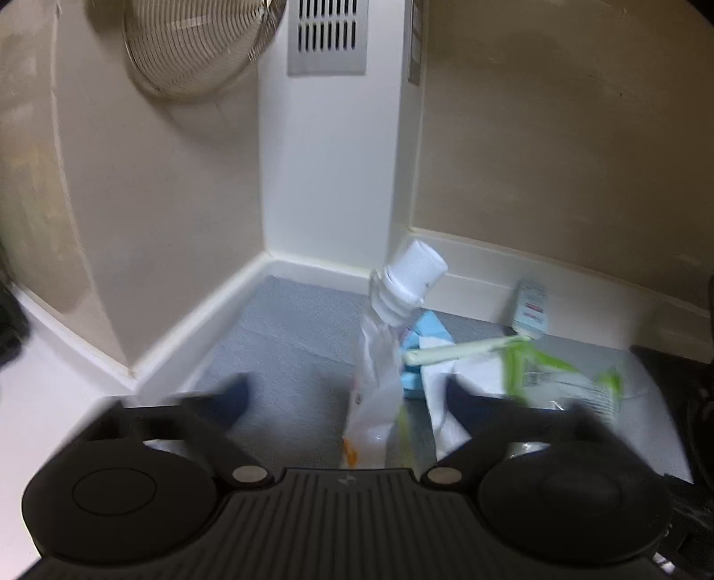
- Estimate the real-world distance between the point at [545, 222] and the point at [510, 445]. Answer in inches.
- roughly 16.9 in
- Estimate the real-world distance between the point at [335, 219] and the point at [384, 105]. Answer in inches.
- roughly 5.2 in
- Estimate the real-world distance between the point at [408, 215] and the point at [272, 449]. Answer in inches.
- roughly 13.7 in
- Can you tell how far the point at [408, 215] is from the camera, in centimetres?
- Roughly 45.0 cm from the viewpoint.
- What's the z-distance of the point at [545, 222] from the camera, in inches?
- Estimated at 15.9 in.
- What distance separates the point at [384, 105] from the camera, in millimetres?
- The camera is 268 mm from the point at [384, 105].
